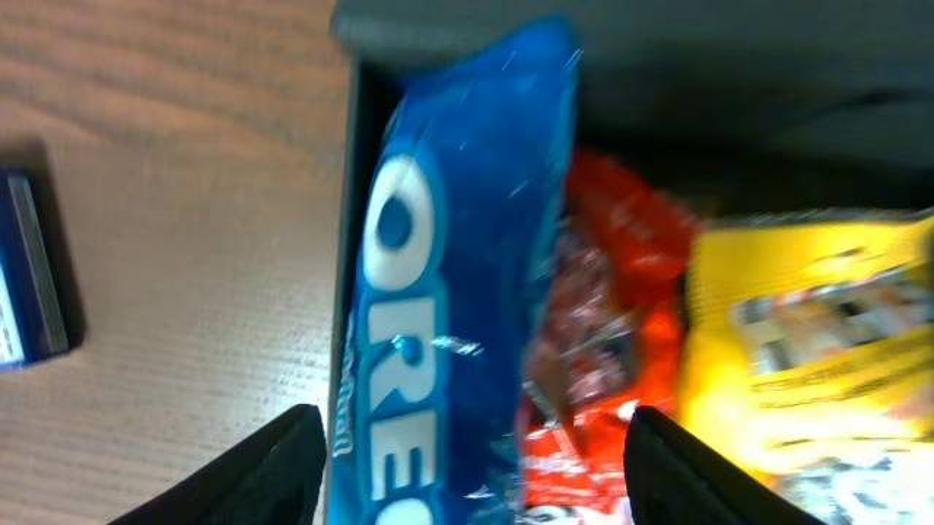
If a spotlight sweeping sideways lit the yellow packet at pixel (809,366) first and then the small blue packet at pixel (469,181), which way was it moving, right or left? Format: JSON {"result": "left"}
If a gripper meant to grasp the leftmost of the small blue packet at pixel (469,181) or the yellow packet at pixel (809,366) in the image slipped onto the other one, which did it end up grasping? Format: JSON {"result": "the yellow packet"}
